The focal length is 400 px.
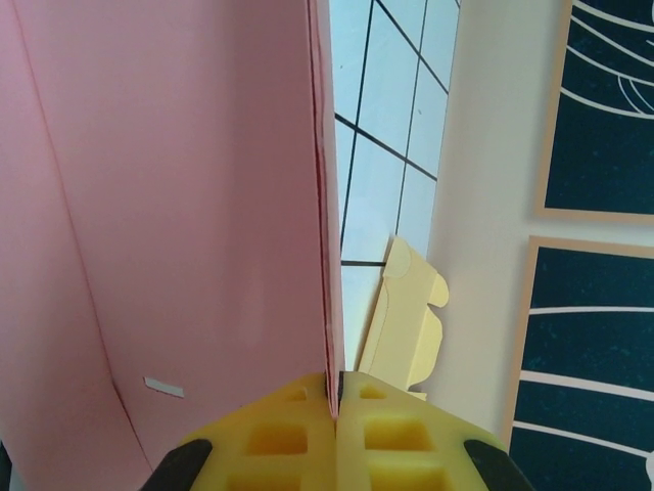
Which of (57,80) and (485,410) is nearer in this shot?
(57,80)

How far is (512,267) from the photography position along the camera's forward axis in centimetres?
45.6

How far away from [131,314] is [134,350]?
19 millimetres

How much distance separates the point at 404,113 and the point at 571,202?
0.216m

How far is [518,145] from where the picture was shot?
45.8 cm

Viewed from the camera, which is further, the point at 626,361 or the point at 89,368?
the point at 626,361

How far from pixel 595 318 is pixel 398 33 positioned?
0.342 meters

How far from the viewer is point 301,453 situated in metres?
0.066

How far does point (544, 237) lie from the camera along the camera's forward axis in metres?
0.441

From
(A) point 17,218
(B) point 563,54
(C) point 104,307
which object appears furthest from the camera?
(B) point 563,54

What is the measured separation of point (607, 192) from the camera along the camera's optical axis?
1.355 feet

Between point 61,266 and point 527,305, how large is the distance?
1.439ft

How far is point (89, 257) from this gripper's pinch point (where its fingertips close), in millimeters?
138

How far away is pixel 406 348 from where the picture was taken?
43.4cm

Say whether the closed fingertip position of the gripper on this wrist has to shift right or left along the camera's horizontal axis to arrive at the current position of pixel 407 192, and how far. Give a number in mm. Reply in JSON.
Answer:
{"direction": "right", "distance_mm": 76}

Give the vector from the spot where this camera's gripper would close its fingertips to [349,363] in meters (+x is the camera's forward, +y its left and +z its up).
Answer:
(0.240, -0.017, -0.059)

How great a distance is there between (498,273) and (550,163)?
13.4 centimetres

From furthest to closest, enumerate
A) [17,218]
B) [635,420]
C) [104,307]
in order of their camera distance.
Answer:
[635,420] → [104,307] → [17,218]

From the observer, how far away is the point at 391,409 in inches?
2.85

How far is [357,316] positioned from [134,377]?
184mm

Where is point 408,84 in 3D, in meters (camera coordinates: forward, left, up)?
(0.366, -0.074, 0.150)

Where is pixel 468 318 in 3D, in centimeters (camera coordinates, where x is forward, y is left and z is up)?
(47.8, -16.8, -8.2)

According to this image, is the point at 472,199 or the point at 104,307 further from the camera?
the point at 472,199

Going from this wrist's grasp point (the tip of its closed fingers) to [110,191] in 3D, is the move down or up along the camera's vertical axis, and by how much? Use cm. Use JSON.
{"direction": "up", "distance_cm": 5.8}

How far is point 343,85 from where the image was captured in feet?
0.905

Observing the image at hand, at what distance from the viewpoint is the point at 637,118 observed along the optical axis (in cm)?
40.3

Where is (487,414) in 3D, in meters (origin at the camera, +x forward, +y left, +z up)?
(0.462, -0.186, -0.190)
